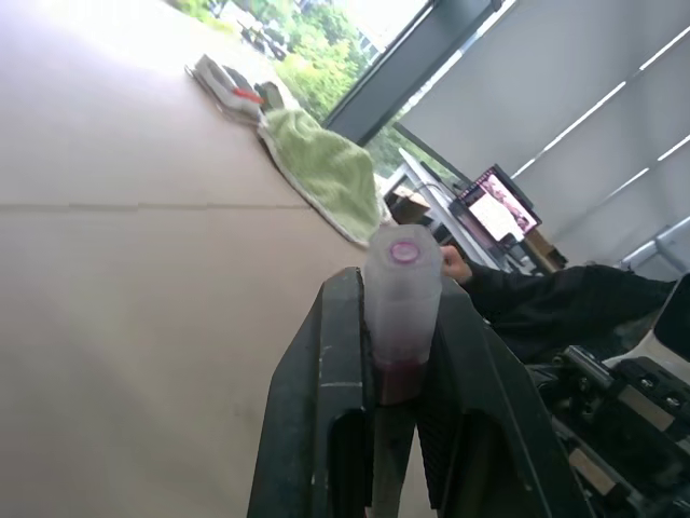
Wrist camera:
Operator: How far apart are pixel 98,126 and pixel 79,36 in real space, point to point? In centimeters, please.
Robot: 12.8
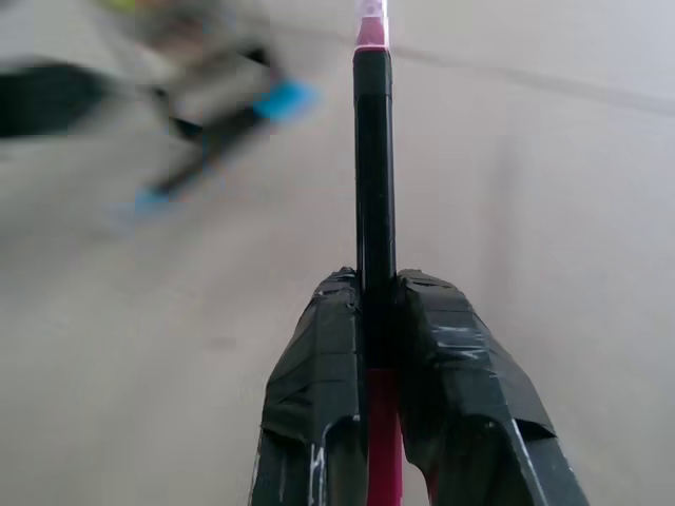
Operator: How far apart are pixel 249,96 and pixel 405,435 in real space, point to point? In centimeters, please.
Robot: 24.2
